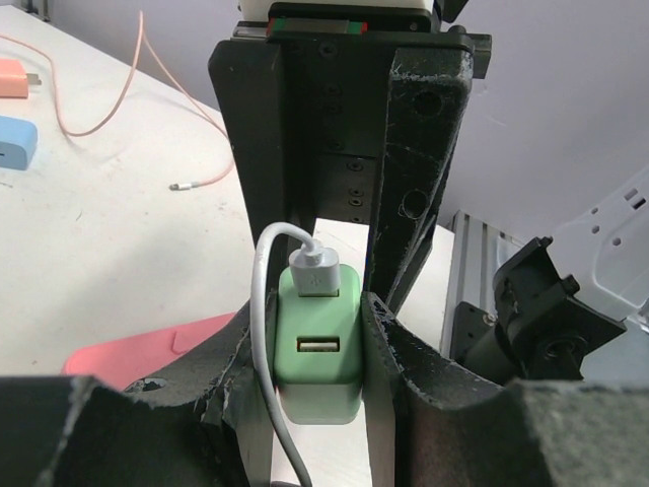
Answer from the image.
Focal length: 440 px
Give me the direct distance from the point at (x=440, y=42) to the point at (x=174, y=163). [cm] No need to be exact. Reply in plain English.
A straight line from the point at (x=440, y=42) to the point at (x=174, y=163) would be 42 centimeters long.
ok so the point at (x=424, y=322) and the point at (x=334, y=383), which one is further away from the camera in this shot
Reply in plain English.
Seen from the camera, of the point at (x=424, y=322) and the point at (x=334, y=383) the further one is the point at (x=424, y=322).
The point at (x=440, y=42) or the point at (x=626, y=142), farther from camera? Reply in plain English.
Between the point at (x=440, y=42) and the point at (x=626, y=142), the more distant from the lens is the point at (x=626, y=142).
